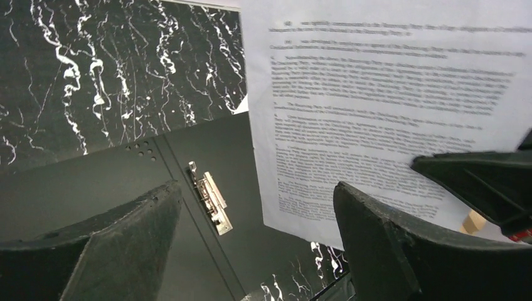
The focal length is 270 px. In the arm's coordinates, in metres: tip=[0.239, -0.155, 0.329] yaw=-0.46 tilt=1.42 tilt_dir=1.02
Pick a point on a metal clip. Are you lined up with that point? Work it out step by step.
Metal clip: pixel (210, 204)
Where the gripper would land if lowered vertically: (144, 258)
Gap right in the picture: about 0.089 m
Gap up in the picture: about 0.094 m
Picture right, in the arm's axes = (cos(yaw), sin(yaw)) = (cos(-0.46), sin(-0.46)) = (0.896, -0.444)
Picture up, in the arm's axes = (-sin(yaw), cos(yaw)) = (0.444, 0.896)
Move = gap right * picture right + gap up * picture up = 0.089 * (0.896, -0.444) + 0.094 * (0.444, 0.896) = (0.121, 0.045) m
Goal = tip + move = (0.239, -0.155) + (0.121, 0.045) = (0.360, -0.110) m
Distance to move = sqrt(0.121^2 + 0.045^2) = 0.129 m
Lined up (within 0.02 m)? 0.129 >= 0.02, so no
